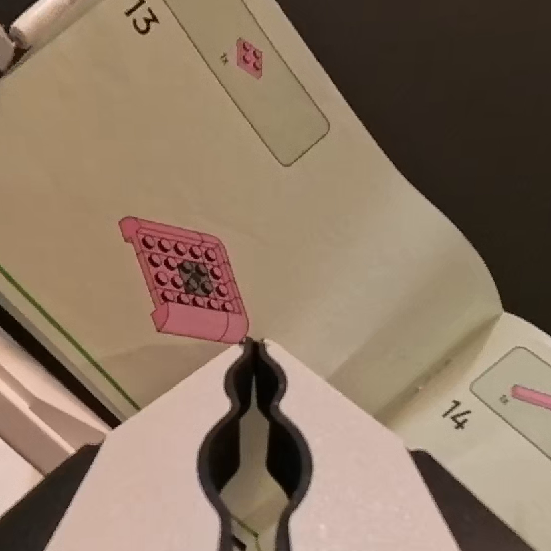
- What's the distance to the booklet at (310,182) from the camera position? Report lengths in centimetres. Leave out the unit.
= 15.2
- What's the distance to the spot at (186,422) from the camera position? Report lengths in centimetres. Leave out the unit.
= 9.7
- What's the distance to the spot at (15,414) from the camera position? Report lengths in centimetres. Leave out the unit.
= 12.8
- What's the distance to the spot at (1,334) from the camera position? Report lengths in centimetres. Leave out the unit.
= 14.4
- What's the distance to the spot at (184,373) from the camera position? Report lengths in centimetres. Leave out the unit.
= 14.5
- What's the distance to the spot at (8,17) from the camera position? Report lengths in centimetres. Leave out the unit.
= 15.2
